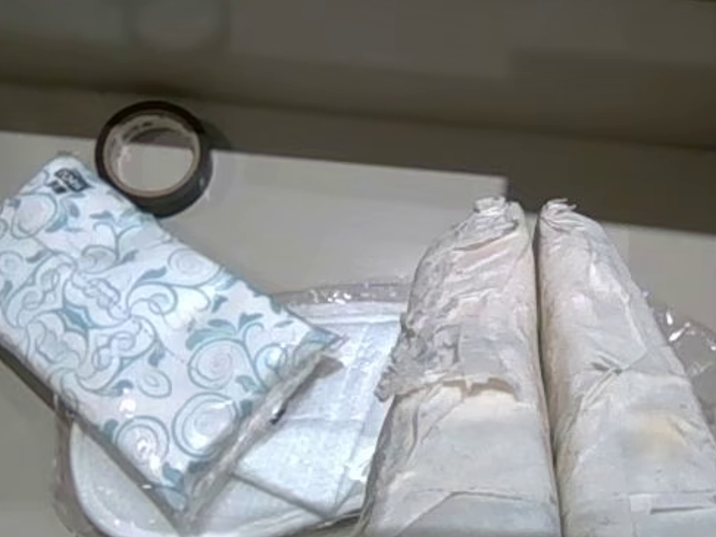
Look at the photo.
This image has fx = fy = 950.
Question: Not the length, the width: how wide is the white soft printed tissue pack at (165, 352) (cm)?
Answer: Around 9.5 cm

